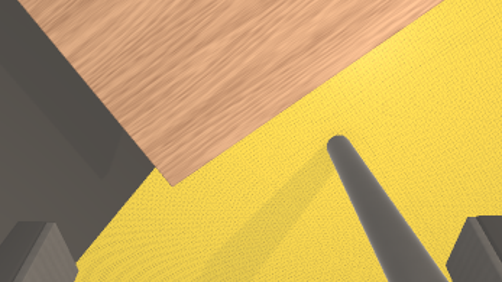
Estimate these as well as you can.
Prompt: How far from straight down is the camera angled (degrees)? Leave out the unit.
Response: 16

